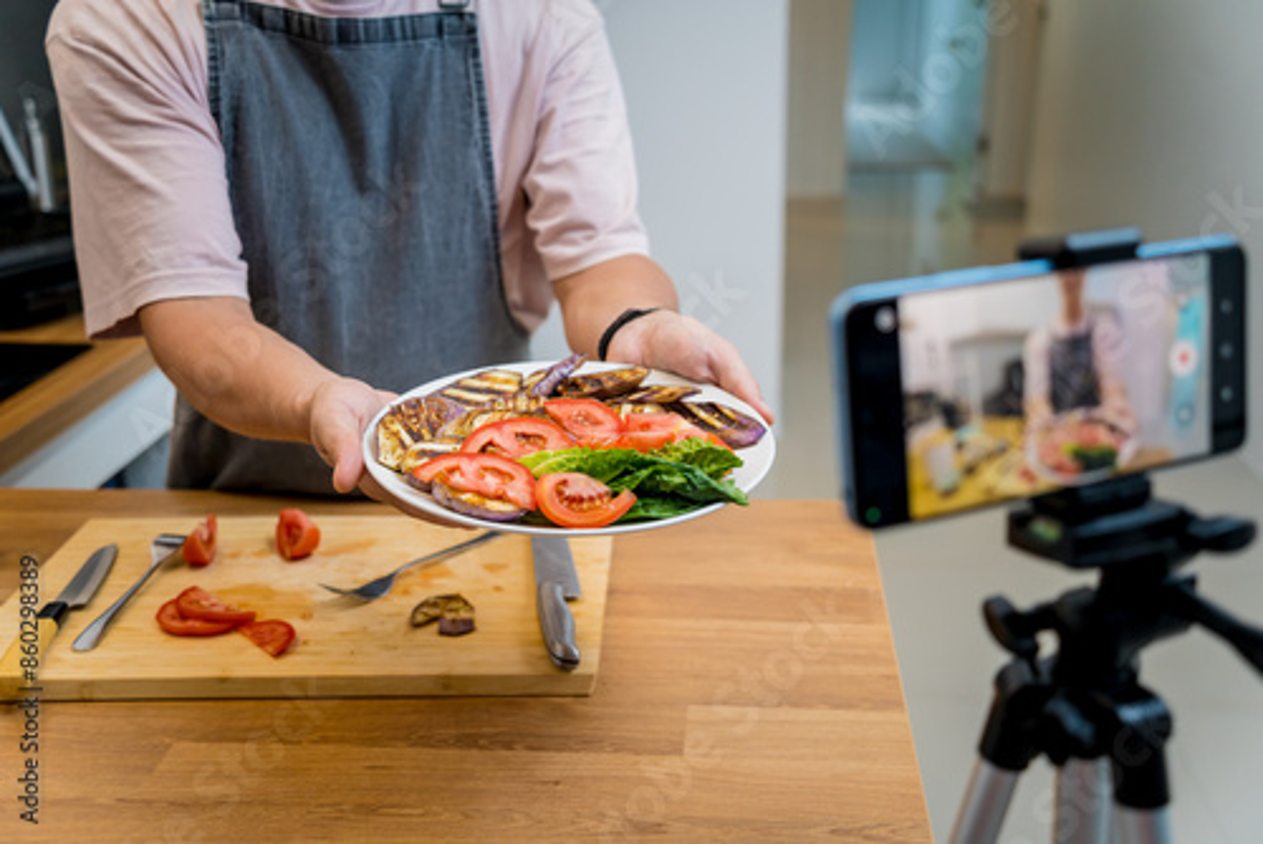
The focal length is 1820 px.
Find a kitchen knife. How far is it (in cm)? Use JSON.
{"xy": [556, 597], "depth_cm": 111.0}
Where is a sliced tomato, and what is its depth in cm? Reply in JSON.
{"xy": [481, 476], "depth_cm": 99.6}
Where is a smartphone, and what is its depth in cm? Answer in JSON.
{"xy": [1034, 375], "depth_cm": 80.4}
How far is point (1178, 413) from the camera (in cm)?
83.4
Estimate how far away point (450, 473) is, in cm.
98.2
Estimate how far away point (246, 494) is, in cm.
132.9
